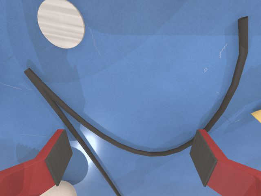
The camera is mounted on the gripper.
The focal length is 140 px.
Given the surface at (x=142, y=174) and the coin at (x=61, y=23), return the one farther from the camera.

It would be the surface at (x=142, y=174).

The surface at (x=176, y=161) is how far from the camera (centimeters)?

Somewhere near 11.7 centimeters.

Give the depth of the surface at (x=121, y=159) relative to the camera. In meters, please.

Depth: 0.116 meters.

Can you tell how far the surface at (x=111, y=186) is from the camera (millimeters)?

About 133 millimeters.

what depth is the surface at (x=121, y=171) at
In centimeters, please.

Looks like 12.5 centimeters.

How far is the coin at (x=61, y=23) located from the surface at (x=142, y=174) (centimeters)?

About 12.9 centimeters apart.

